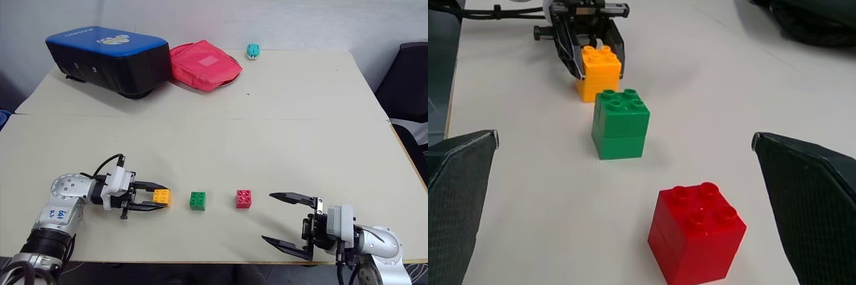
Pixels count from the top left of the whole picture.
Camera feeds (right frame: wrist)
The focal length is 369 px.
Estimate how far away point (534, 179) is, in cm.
23.3
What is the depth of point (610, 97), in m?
0.26
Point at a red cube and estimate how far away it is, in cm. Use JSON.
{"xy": [696, 234], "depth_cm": 16.0}
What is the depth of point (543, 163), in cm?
24.9
